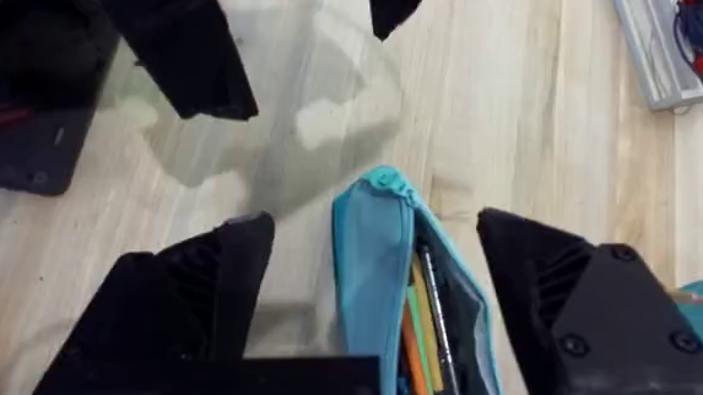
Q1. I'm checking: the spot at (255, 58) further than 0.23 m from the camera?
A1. Yes

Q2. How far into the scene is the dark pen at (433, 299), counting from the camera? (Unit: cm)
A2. 36.6 cm

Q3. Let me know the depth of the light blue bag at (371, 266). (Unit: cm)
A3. 33.1 cm

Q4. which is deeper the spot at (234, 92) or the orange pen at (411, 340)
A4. The orange pen at (411, 340)

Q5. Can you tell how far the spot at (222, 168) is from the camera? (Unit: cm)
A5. 37.3 cm

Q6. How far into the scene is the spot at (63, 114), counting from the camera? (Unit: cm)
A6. 33.8 cm

